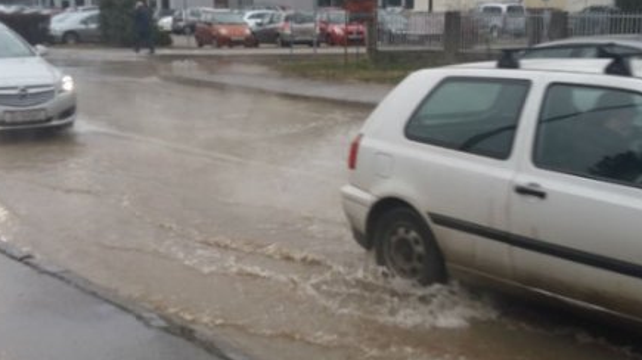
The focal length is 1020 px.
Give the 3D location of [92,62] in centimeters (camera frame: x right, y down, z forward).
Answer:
(-690, -354, 3107)

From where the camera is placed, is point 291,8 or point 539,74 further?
point 291,8

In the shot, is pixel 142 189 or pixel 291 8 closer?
pixel 142 189

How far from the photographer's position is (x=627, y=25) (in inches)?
884

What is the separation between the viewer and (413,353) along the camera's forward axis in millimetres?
5528

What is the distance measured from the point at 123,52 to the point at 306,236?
1134 inches

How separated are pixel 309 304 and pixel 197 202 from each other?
11.8 feet

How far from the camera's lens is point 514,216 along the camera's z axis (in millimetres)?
5578

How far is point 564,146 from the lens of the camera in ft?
17.9

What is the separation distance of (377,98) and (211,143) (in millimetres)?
6462

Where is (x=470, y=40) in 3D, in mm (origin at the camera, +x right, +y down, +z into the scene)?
(3777, -3532, 25723)

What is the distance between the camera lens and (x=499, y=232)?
223 inches

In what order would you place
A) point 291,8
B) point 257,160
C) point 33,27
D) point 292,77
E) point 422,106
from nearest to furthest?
point 422,106 → point 257,160 → point 292,77 → point 33,27 → point 291,8

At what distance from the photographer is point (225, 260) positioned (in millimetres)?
7630

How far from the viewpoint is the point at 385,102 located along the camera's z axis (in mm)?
6849

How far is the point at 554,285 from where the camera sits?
5.44 meters

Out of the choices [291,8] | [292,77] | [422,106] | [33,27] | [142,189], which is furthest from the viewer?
[291,8]

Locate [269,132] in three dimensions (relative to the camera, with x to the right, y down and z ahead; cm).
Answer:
(-76, -71, 1514)

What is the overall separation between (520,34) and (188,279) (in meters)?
19.2

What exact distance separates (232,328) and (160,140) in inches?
329

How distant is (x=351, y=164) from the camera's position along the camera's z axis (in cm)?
684

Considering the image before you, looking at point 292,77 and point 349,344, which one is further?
point 292,77

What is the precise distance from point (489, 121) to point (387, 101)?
42.6 inches
